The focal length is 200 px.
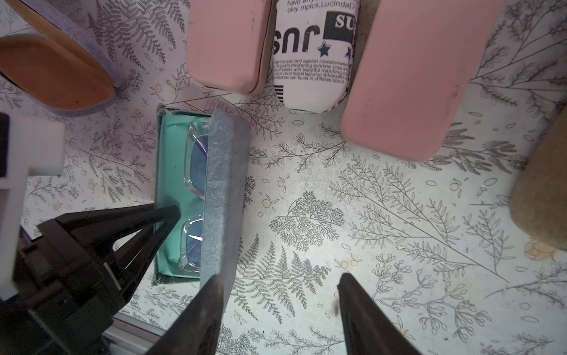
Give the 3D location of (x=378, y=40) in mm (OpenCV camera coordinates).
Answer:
(72, -91, 145)

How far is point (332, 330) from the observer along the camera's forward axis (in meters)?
0.21

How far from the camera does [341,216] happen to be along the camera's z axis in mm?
197

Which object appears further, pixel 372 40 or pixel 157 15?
pixel 157 15

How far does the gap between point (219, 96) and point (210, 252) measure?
5.64 inches

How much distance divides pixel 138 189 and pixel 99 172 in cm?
6.3

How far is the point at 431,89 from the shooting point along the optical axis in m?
0.14

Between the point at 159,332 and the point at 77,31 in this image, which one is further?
the point at 159,332

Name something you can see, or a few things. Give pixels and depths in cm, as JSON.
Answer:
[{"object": "white printed case", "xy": [313, 58], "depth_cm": 15.0}]

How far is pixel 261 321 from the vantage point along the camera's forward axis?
232 mm

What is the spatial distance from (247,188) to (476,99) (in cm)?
21.5

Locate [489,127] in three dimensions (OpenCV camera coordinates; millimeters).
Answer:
(171, -36, 162)

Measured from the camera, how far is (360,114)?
6.07 inches

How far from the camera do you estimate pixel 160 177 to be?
194 mm

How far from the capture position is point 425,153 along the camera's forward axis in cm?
14.7

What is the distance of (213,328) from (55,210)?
13.94 inches

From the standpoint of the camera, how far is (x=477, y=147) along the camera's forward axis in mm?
165

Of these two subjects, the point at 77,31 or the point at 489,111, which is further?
the point at 77,31
